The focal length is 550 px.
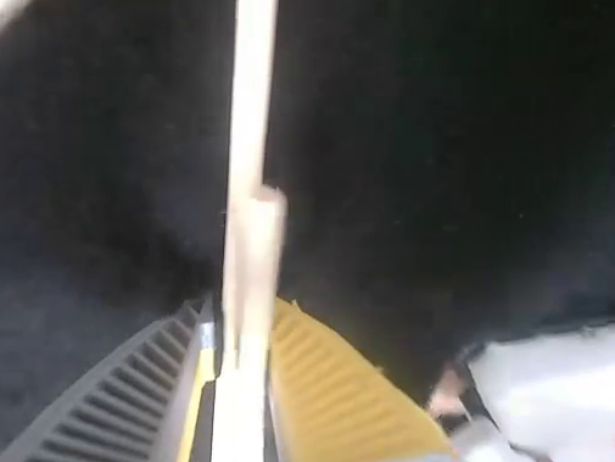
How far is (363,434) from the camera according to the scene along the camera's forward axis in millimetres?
86

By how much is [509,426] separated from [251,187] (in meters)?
0.103

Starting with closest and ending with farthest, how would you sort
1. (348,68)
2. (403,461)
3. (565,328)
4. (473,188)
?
1. (403,461)
2. (348,68)
3. (473,188)
4. (565,328)

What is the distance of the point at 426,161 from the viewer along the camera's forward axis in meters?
0.118

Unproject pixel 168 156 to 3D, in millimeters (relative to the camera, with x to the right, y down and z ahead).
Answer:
(-26, -14, 103)

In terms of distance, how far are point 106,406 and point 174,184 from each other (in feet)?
0.138

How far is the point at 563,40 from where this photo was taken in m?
0.109

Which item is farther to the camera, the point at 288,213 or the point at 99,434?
the point at 288,213

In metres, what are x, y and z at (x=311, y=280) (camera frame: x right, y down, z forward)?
(0.001, 0.012, 0.130)

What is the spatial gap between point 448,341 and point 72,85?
0.377ft

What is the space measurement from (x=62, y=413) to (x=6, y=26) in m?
0.061

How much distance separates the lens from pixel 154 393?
0.094 metres

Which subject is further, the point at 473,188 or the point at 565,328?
the point at 565,328

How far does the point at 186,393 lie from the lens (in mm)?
99

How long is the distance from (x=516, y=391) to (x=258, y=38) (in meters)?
0.115

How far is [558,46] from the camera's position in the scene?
0.110 m

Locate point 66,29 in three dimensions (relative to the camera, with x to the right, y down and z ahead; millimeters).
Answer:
(-38, -32, 86)

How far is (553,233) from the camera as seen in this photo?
0.458 ft

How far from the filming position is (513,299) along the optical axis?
0.151 meters

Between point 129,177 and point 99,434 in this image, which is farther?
point 129,177

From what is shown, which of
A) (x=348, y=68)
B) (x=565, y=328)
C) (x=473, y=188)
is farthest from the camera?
(x=565, y=328)

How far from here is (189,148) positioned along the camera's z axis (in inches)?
4.06

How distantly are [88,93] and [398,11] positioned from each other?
5.6 cm
